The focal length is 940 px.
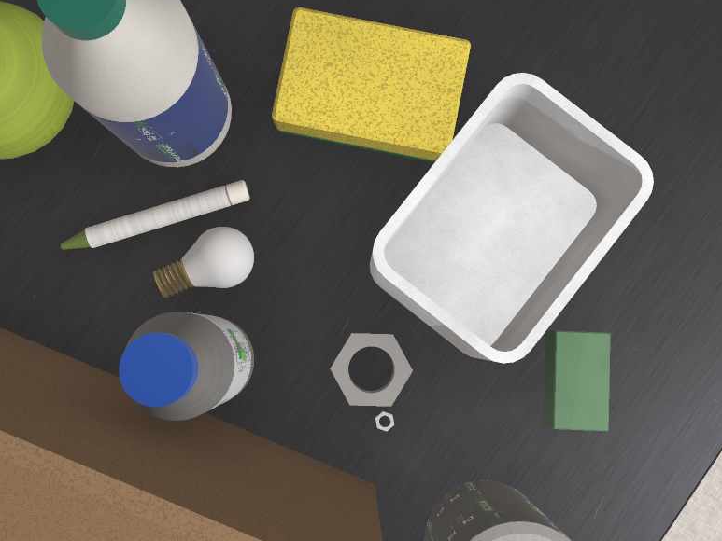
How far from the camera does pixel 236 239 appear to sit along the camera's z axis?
1.640 feet

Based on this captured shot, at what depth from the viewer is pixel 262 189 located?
53.0cm

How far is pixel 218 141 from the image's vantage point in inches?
20.57

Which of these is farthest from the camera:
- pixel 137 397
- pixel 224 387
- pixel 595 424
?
pixel 595 424

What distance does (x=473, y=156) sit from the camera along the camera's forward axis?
529mm

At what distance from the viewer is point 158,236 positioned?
1.731ft

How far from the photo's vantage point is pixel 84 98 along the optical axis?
39.4 centimetres

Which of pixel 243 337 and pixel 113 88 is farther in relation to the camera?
pixel 243 337

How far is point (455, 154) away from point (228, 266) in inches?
5.35

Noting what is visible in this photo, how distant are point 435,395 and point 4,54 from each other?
28.6 centimetres

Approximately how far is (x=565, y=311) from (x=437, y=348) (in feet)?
0.24

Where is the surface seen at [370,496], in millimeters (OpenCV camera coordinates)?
(5, 114, 472)

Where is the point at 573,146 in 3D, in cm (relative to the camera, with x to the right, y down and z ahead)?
(10.9, -6.3, 48.1)

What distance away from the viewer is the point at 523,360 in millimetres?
524

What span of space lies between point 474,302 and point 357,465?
0.11m

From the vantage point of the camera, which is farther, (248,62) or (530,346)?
(248,62)

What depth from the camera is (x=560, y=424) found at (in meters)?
0.49
